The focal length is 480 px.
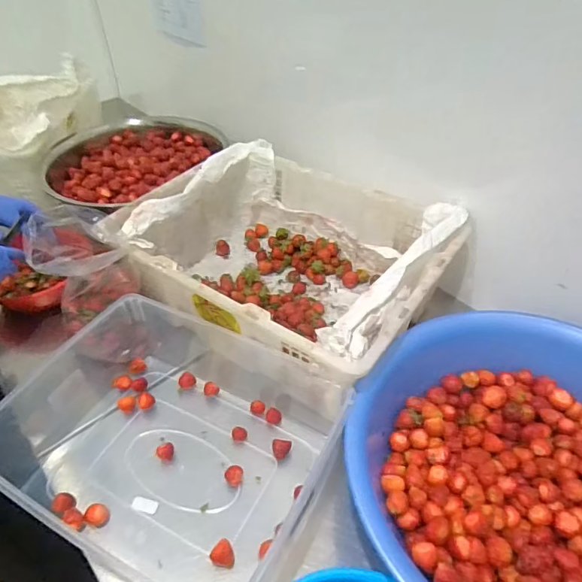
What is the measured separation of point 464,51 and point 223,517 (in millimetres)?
986

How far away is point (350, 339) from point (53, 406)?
1.374ft

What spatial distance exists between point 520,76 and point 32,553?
62.42 inches

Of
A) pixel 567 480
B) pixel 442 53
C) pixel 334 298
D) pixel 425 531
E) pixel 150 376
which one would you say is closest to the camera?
pixel 425 531

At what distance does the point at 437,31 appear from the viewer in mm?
1029

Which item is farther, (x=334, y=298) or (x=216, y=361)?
(x=334, y=298)

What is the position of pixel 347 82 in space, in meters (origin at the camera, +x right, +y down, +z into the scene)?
(0.141, -0.519, 1.198)

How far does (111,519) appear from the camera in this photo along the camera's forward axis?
0.570m

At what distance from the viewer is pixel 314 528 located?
22.59 inches

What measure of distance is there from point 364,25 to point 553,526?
3.459 feet

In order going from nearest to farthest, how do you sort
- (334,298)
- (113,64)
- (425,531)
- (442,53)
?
(425,531) < (334,298) < (442,53) < (113,64)

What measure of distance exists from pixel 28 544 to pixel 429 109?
1.461 m

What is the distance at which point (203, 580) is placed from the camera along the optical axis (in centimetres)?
53.4

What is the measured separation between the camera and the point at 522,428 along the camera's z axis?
1.992ft

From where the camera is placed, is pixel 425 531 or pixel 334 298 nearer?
pixel 425 531

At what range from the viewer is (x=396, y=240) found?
2.689ft

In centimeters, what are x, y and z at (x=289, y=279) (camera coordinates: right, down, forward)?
(-0.3, -2.1, 86.6)

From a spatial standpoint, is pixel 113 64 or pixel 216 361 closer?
pixel 216 361

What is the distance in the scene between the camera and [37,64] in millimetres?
1336

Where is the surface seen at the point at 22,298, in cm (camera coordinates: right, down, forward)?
(-46.3, 1.4, 83.2)

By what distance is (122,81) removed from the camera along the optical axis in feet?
4.933

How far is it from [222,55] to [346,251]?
0.735 meters

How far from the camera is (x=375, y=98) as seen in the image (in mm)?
1167
